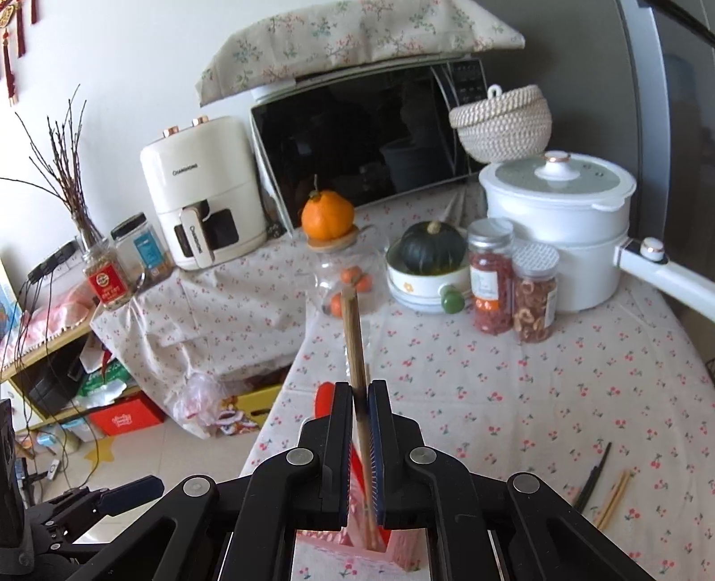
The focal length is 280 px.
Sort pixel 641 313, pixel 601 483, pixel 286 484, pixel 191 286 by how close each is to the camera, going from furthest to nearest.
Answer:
pixel 191 286 > pixel 641 313 > pixel 601 483 > pixel 286 484

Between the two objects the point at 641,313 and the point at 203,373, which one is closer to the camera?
the point at 641,313

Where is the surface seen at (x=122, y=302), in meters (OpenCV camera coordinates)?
(-0.530, 0.004, 0.601)

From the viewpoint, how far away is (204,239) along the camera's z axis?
0.550 m

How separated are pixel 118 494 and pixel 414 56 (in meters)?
0.713

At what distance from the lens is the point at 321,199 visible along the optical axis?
0.468 m

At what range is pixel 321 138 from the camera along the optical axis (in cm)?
52.3

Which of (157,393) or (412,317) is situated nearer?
(412,317)

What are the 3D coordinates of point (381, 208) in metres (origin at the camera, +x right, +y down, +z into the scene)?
(0.046, -0.188, 0.652)

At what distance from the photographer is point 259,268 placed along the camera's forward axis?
25.91 inches

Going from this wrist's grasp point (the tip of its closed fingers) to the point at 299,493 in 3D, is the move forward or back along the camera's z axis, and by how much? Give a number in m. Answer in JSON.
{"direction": "back", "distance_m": 0.060}

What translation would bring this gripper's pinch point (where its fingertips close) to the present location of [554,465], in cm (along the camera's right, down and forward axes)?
(19.3, 12.7, 12.6)

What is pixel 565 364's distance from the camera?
0.348 meters

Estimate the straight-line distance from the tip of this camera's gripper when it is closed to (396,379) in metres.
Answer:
0.291

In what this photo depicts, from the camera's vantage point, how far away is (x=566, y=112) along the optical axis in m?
0.524

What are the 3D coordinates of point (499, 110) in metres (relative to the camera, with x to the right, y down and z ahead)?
(0.200, -0.271, 0.383)

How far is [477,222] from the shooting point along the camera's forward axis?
0.382 m

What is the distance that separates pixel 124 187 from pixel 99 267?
0.303 m

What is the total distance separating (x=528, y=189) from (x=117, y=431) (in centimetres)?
123.1

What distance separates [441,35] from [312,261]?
1.560ft

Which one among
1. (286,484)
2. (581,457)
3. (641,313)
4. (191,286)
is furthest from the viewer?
(191,286)

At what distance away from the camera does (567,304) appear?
1.278ft

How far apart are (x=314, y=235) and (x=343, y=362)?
0.630 ft

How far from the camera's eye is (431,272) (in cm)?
47.1

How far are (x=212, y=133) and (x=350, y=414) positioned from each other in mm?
621

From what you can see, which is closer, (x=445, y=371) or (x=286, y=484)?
(x=286, y=484)

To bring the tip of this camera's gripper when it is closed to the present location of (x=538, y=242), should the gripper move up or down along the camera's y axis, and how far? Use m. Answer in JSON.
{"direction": "up", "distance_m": 0.107}
